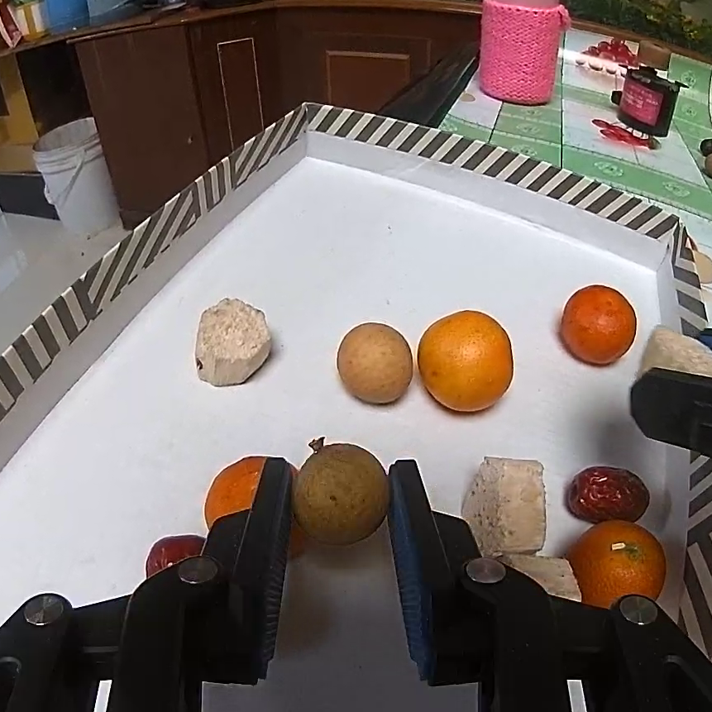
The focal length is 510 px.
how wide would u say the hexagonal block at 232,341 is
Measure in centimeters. about 2.7cm
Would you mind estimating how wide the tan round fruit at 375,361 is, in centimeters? about 2.6cm
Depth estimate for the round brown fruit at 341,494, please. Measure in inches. about 4.3in
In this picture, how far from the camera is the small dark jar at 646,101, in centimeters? about 37.8cm
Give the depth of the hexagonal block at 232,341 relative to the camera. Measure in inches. about 6.8in
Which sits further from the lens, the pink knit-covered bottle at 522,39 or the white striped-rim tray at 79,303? the pink knit-covered bottle
